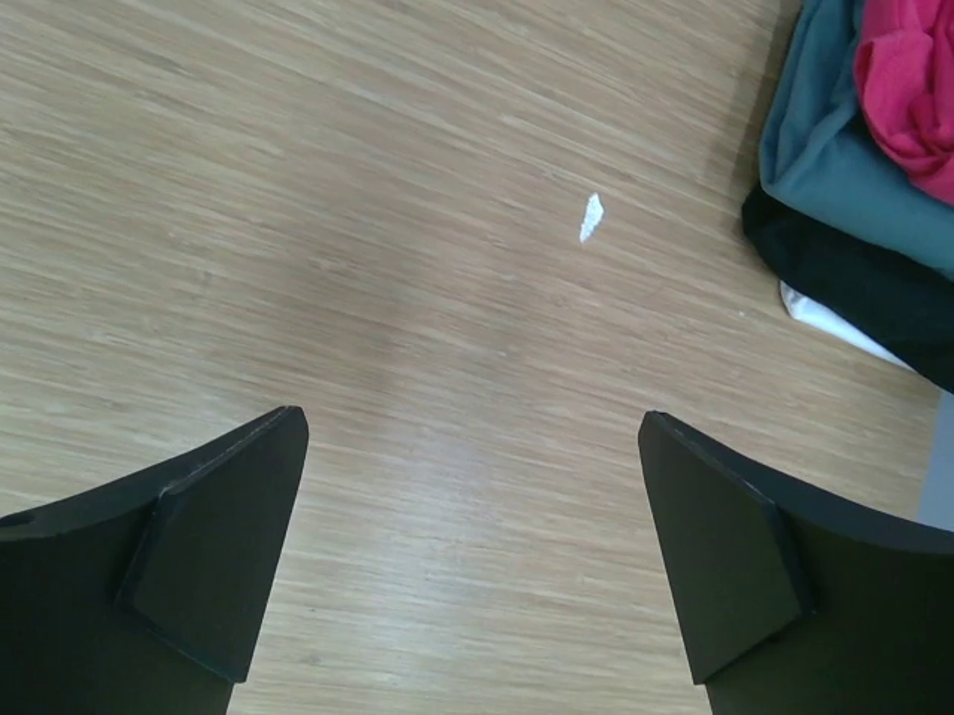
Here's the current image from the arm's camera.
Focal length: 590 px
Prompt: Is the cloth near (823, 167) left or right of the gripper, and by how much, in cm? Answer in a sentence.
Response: I need to move sideways to line up with the cloth near (823, 167), and the move is 18.2 centimetres to the right.

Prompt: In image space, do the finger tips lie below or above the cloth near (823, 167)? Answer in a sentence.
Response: The finger tips appear below the cloth near (823, 167) in the image.

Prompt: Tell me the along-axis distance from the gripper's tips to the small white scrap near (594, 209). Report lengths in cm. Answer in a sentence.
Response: Looking down the gripper's axis, the fingertips are behind the small white scrap near (594, 209) by 19.6 centimetres.

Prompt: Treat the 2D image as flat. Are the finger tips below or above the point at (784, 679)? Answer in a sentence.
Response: In the 2D image, the finger tips are above the point at (784, 679).

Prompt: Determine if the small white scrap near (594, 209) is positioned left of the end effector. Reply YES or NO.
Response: NO

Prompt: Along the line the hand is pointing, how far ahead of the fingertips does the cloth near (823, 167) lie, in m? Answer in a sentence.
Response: To be level with the cloth near (823, 167), the gripper must still advance 0.189 metres.

